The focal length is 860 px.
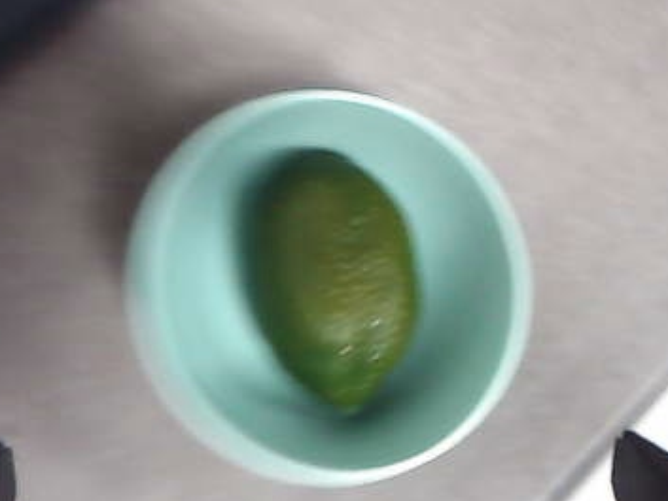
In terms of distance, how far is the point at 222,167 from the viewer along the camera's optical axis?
0.29 m

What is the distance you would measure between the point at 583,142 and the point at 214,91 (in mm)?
147

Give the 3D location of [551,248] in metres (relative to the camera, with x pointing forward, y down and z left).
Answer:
(0.338, -0.001, -0.085)

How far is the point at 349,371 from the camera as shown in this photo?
0.913 ft

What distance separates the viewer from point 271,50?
1.079 feet

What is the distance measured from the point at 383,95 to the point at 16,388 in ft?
0.57

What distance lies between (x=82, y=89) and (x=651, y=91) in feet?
0.74

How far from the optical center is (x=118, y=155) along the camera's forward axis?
0.31 meters

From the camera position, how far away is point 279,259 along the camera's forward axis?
0.923 feet

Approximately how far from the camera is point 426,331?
0.987 ft

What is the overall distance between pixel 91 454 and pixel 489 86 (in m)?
0.20

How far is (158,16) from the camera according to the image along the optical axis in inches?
12.69

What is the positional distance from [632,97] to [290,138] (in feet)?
0.49

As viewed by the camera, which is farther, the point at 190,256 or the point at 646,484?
the point at 190,256

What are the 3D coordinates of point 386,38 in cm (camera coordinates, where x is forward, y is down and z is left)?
(33.8, -8.3, -2.1)

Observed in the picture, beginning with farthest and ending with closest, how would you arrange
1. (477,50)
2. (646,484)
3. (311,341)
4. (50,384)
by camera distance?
(477,50) → (50,384) → (311,341) → (646,484)

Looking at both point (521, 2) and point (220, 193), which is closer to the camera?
point (220, 193)

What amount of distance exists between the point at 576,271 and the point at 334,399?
0.12 m

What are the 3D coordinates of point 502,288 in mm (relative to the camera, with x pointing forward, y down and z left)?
(280, 12, -55)

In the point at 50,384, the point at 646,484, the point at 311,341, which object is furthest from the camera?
the point at 50,384

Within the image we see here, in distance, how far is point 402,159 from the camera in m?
0.29

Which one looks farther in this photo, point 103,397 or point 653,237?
point 653,237

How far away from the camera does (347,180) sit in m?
0.29
